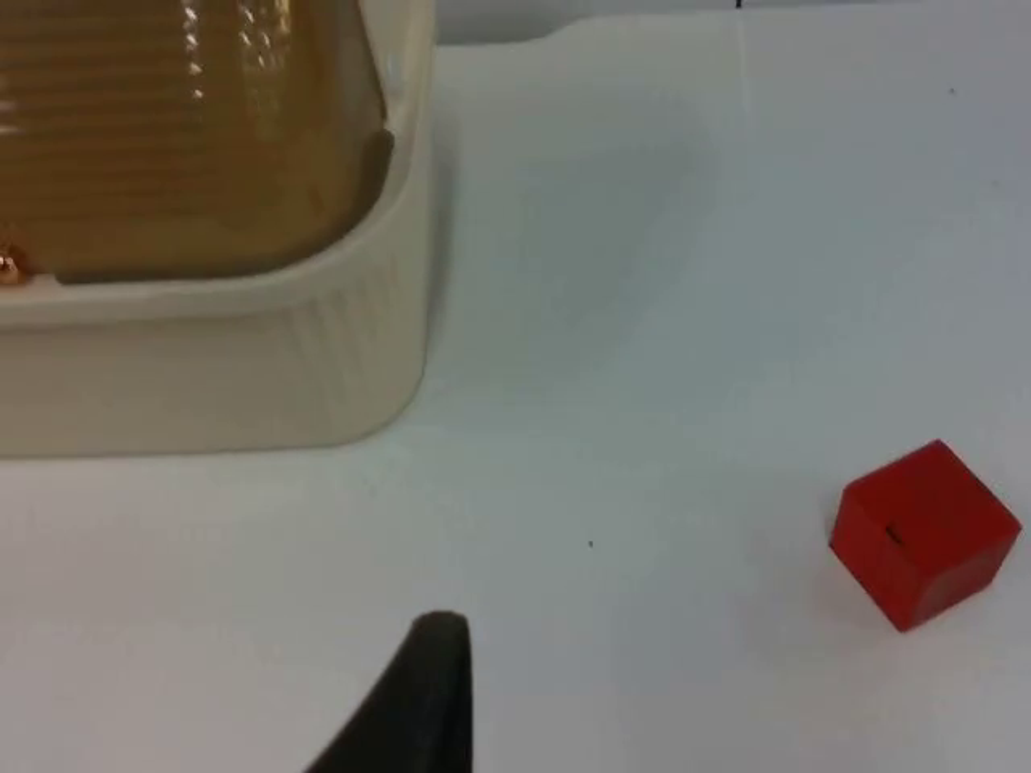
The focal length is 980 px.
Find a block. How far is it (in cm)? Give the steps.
Position in the image: (925, 535)
Edges: (860, 583), (981, 482)
Size in pixels = √((981 − 860)² + (583 − 482)²) = 158 px
Real size ≈ 6.5 cm
Distance = focal length × real size ÷ size in pixels = 980 × 6.5 ÷ 158 = 40.3 cm
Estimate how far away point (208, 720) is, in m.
0.422
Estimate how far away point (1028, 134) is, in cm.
61.3
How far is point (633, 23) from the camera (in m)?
0.732
